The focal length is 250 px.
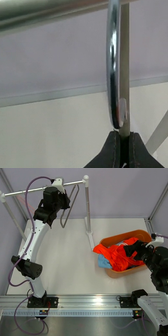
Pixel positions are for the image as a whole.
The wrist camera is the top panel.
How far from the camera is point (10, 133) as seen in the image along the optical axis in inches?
22.44

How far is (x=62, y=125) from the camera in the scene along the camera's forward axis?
58.1 cm

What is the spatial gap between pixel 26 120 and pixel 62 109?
8.3cm

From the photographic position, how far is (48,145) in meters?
0.56

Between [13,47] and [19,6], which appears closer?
[19,6]

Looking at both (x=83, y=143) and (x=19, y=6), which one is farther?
(x=83, y=143)

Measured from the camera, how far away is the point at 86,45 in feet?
1.67

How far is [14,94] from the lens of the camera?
2.019ft

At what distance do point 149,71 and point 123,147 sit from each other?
1.791ft

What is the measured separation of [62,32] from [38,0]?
39.3 centimetres

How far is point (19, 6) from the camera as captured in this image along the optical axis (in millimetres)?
81

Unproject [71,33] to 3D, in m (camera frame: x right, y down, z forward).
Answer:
(-0.021, -0.090, 0.475)

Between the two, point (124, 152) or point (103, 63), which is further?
point (103, 63)

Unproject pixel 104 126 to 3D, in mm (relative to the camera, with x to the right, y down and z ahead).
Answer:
(46, 99, 579)

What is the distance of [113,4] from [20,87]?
539 millimetres

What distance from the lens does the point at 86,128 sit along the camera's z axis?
0.58m

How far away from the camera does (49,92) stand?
624mm
